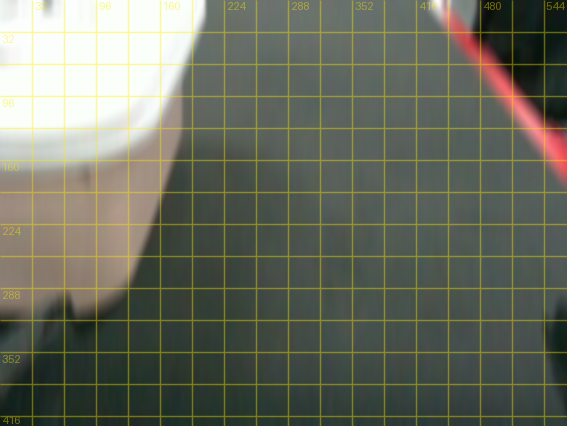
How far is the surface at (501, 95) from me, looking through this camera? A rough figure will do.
about 762 mm
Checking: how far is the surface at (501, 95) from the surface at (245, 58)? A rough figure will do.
about 350 mm
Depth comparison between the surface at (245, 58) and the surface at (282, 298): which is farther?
the surface at (245, 58)
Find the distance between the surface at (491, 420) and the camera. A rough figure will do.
about 362 mm
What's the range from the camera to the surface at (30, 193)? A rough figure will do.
about 315 mm
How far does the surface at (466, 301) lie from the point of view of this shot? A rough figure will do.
about 435 mm
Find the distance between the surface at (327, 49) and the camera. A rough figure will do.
about 887 mm
